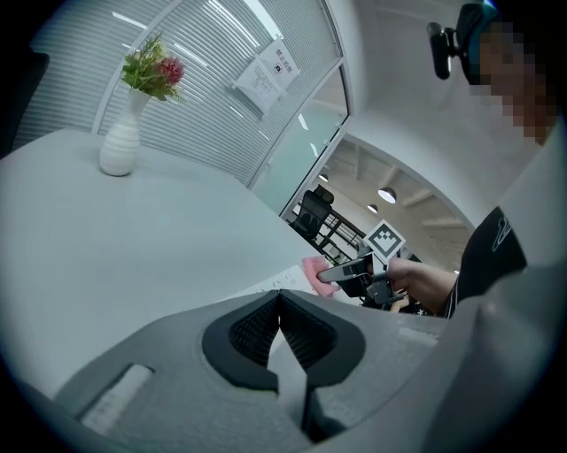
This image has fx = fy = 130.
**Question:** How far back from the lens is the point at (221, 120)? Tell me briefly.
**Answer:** The camera is separated from the point at (221, 120) by 25.8 in.

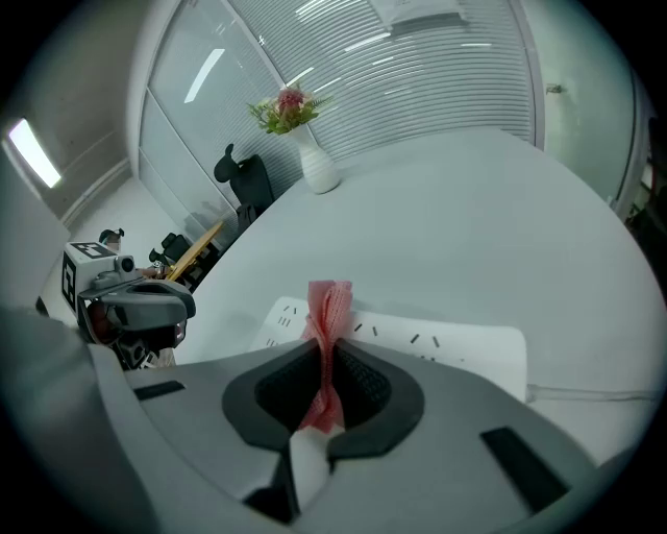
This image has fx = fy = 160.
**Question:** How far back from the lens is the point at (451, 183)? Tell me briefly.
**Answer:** The camera is separated from the point at (451, 183) by 8.9 in.

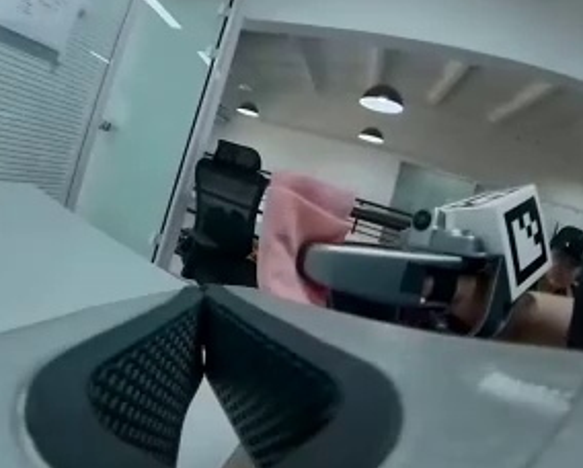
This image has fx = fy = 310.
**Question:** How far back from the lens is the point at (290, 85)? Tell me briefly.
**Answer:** The camera is separated from the point at (290, 85) by 177.1 in.

